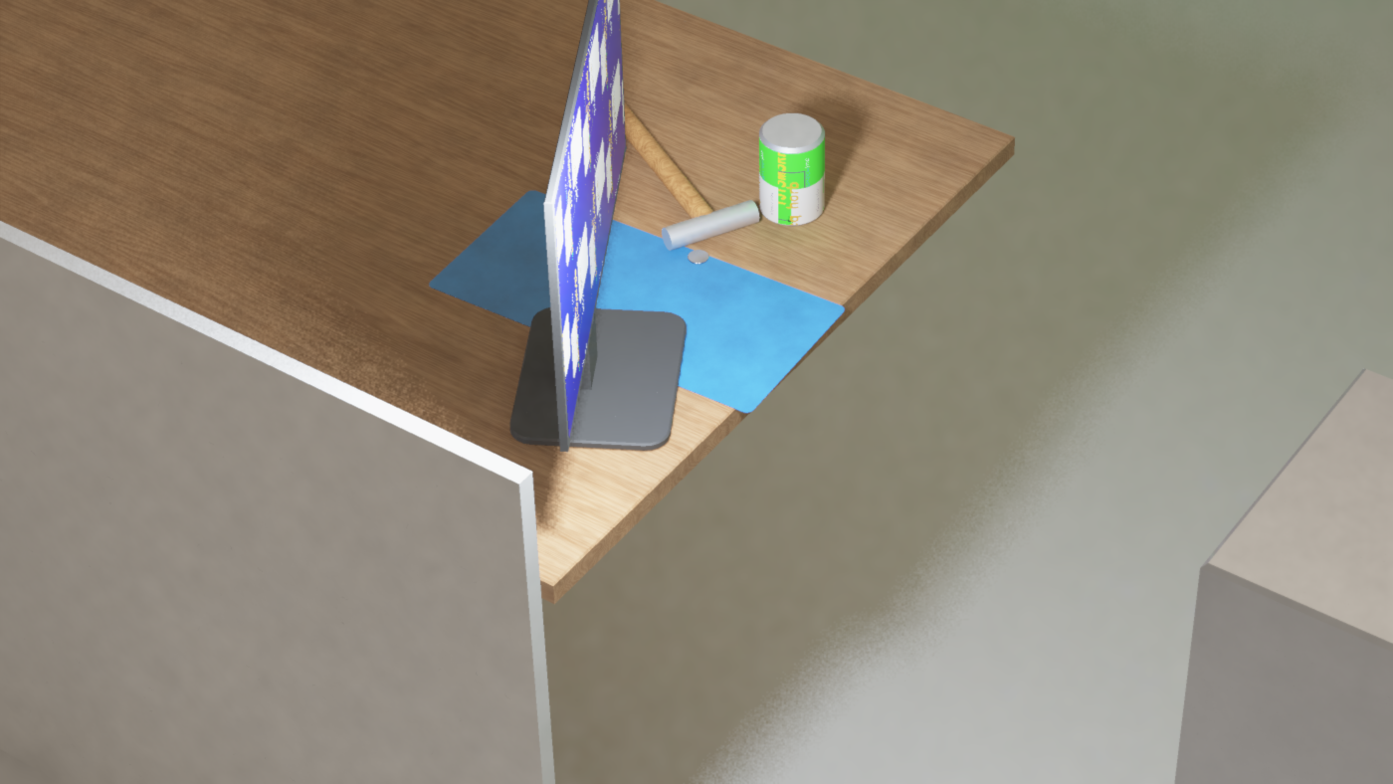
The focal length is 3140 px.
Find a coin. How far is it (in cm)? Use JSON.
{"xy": [697, 257], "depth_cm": 351.5}
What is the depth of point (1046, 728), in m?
3.963
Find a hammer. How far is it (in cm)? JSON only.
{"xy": [686, 194], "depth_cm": 356.6}
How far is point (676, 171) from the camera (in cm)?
359.7
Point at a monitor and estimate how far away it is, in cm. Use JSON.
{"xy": [578, 229], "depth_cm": 308.5}
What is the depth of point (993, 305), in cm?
459.7
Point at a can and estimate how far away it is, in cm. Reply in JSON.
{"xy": [791, 169], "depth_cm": 350.0}
